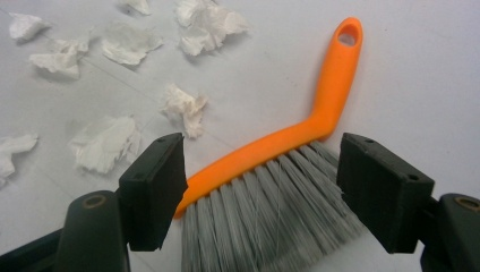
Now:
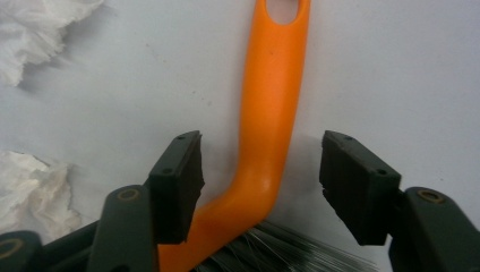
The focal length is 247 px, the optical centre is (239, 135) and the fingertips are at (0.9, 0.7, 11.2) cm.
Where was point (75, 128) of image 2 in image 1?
[213, 85]
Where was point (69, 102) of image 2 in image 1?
[214, 72]
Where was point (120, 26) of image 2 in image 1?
[252, 43]
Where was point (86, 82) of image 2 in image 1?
[226, 64]
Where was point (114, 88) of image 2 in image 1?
[241, 70]
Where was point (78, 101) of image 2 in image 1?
[219, 72]
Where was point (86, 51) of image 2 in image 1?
[230, 51]
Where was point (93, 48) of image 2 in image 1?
[234, 50]
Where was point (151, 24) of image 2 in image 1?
[269, 44]
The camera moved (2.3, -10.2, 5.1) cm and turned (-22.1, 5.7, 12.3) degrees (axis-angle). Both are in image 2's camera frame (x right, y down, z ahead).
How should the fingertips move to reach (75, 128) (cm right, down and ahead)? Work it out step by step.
Same point in image 1: (213, 85)
Lens distortion: small
Corrected for the turn = (213, 85) rotated by (22.1, -5.7, -12.3) degrees = (157, -19)
Parallax in y = -19 - 128 = -147 px
Pixels from centre = -19 - 135 = -154 px
Depth = (focal length · move down - pixels from centre · move ahead) / parallax = (247 · (-10.2) - (-154) · 5.1) / (-147) = (-2519.4 - (-785.4)) / (-147) = -1734 / (-147) = 11.8 cm
Right of the camera = (x - centre x) · depth / focal length = (75 - 239) · 11.8 / 247 = -7.8 cm
Down from the camera = (y - centre y) · depth / focal length = (128 - 135) · 11.8 / 247 = -0.3 cm
Offset = (right, down, depth) - fingertips = (-7.8, -0.3, 11.8) - (0.9, 0.7, 11.2) = (-8.7, -1.0, 0.6) cm
Between the fingers? no
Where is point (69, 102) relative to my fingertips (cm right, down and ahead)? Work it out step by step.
Same point in image 1: (214, 72)
Lens distortion: small
Corrected for the turn = (214, 72) rotated by (22.1, -5.7, -12.3) degrees = (154, -37)
Parallax in y = -37 - 102 = -139 px
Pixels from centre = -37 - 135 = -172 px
Depth = (focal length · move down - pixels from centre · move ahead) / parallax = (247 · (-10.2) - (-172) · 5.1) / (-139) = (-2519.4 - (-877.2)) / (-139) = -1642.2 / (-139) = 11.8 cm
Right of the camera = (x - centre x) · depth / focal length = (69 - 239) · 11.8 / 247 = -8.1 cm
Down from the camera = (y - centre y) · depth / focal length = (102 - 135) · 11.8 / 247 = -1.6 cm
Offset = (right, down, depth) - fingertips = (-8.1, -1.6, 11.8) - (0.9, 0.7, 11.2) = (-9.0, -2.3, 0.6) cm
Between the fingers? no
